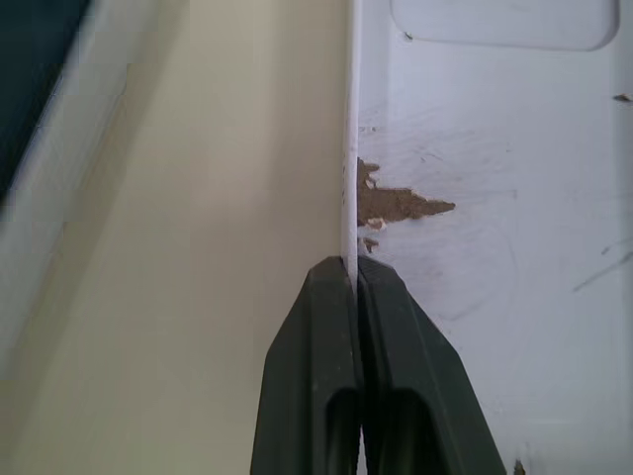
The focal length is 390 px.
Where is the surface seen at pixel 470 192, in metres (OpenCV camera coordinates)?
(0.046, -0.013, 0.114)

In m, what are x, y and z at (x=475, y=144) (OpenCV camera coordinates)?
(0.049, -0.027, 0.115)

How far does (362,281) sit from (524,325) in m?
0.060

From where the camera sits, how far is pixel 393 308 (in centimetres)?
7.0

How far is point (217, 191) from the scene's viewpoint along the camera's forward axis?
11.5cm

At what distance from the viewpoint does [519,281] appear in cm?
10.9

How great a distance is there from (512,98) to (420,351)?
9.1cm

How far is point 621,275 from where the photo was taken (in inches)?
4.35

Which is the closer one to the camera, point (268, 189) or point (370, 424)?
point (370, 424)

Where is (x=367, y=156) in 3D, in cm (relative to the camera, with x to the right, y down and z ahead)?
(1.6, -2.3, 11.2)

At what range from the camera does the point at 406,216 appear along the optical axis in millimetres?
112

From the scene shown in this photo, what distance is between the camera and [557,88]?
0.390 feet

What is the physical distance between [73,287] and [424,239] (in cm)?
9.8

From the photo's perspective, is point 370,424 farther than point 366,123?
No

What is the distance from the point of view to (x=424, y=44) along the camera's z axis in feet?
0.380

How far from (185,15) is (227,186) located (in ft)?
0.185

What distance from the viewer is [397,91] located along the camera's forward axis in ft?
0.373

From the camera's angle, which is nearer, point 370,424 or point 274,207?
point 370,424

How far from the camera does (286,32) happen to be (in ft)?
0.411

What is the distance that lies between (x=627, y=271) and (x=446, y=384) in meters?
0.087

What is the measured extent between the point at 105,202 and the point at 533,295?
12.4 cm
